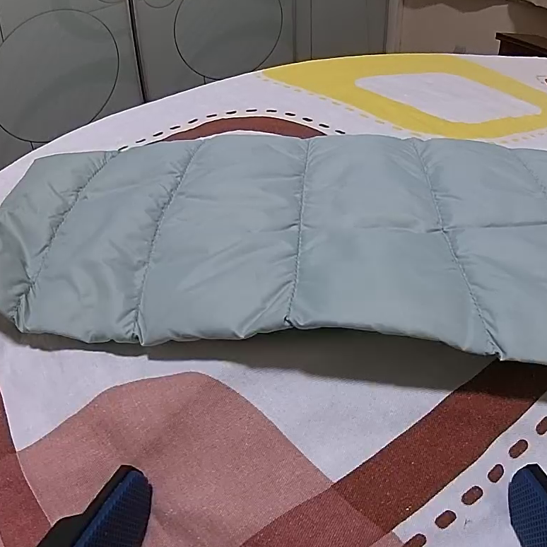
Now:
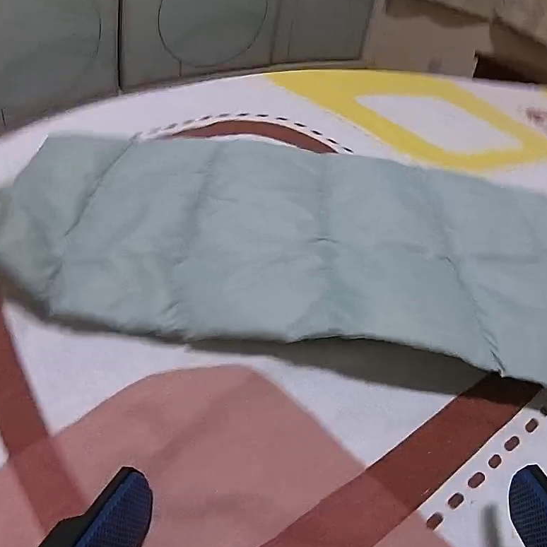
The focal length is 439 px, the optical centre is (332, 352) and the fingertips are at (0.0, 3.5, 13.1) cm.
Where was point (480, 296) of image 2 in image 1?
[478, 269]
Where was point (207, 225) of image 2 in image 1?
[172, 225]
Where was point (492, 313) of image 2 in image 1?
[494, 287]
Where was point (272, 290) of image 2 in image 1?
[231, 284]
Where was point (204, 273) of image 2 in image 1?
[164, 274]
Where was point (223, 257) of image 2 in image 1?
[185, 256]
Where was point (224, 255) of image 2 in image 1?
[186, 254]
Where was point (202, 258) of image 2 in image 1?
[164, 259]
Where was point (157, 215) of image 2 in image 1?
[121, 221]
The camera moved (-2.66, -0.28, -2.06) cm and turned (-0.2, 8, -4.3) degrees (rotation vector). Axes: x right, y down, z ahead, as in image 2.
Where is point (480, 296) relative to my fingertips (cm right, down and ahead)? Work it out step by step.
Same point in image 1: (478, 269)
Lens distortion: small
Without the rotation = (478, 269) rotated by (0.2, -8, 4.3) degrees = (418, 279)
Parallax in x = 418 - 480 = -62 px
Pixels from centre = 418 - 332 = 86 px
Depth = (focal length * move right - pixels from centre * move ahead) / parallax = (439 * (-2.66) - 86 * (-2.06)) / (-62) = (-1167.74 - (-177.16)) / (-62) = -990.58 / (-62) = 16.0 cm
Right of the camera ≈ 5.6 cm
Down from the camera ≈ -2.1 cm
From the fingertips = (right, down, depth) - fingertips = (5.6, -2.1, 16.0) - (0.0, 3.5, 13.1) = (5.6, -5.6, 2.9) cm
If I closed now, would that point be between the fingertips? no
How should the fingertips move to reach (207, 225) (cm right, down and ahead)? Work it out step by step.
Same point in image 1: (172, 225)
Lens distortion: large, but it has little effect on this depth
Without the rotation = (172, 225) rotated by (0.2, -8, 4.3) degrees = (109, 201)
Parallax in x = 109 - 207 = -98 px
Pixels from centre = 109 - 332 = -223 px
Depth = (focal length * move right - pixels from centre * move ahead) / parallax = (439 * (-2.66) - (-223) * (-2.06)) / (-98) = (-1167.74 - 459.38) / (-98) = -1627.12 / (-98) = 16.6 cm
Right of the camera ≈ -5.0 cm
Down from the camera ≈ -5.1 cm
From the fingertips = (right, down, depth) - fingertips = (-5.0, -5.1, 16.6) - (0.0, 3.5, 13.1) = (-5.0, -8.6, 3.5) cm
If I closed now, would that point be between the fingertips? no
